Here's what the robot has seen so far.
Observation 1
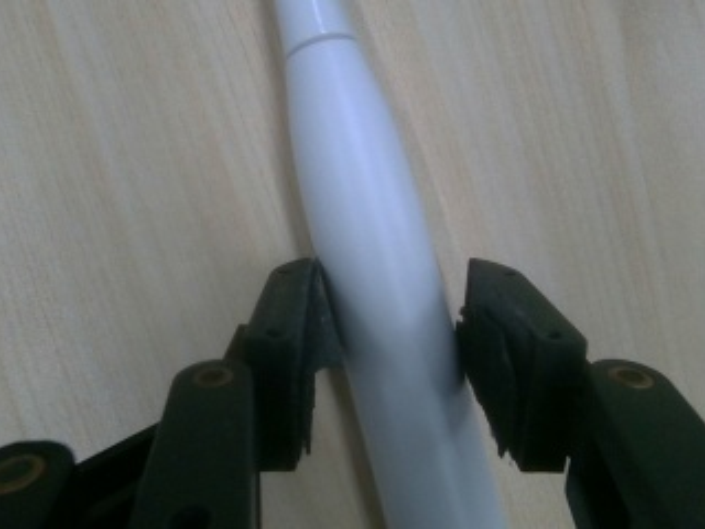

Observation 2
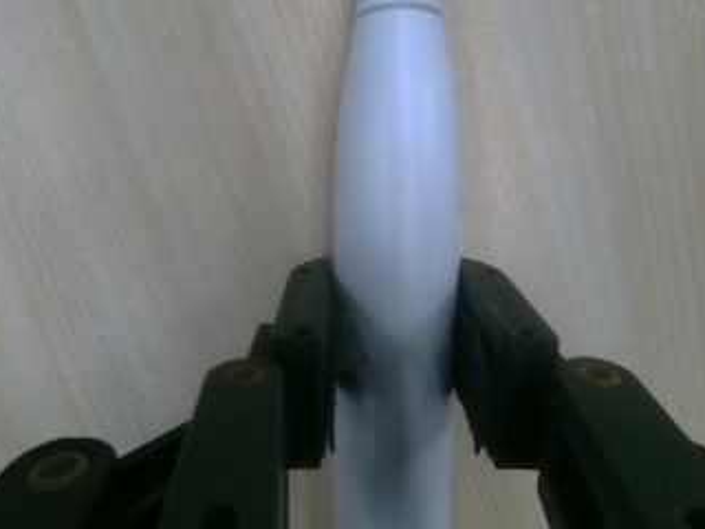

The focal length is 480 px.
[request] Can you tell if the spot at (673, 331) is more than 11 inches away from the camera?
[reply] No.
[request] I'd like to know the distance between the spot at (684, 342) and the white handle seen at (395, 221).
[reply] 3.7 inches.
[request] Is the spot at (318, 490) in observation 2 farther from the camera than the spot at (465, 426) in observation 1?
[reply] Yes.
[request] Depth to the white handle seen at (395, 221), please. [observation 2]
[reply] 3.3 inches.
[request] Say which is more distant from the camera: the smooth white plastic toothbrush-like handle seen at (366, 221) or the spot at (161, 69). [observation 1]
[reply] The spot at (161, 69).
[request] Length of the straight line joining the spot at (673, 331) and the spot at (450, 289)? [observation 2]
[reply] 2.9 inches.
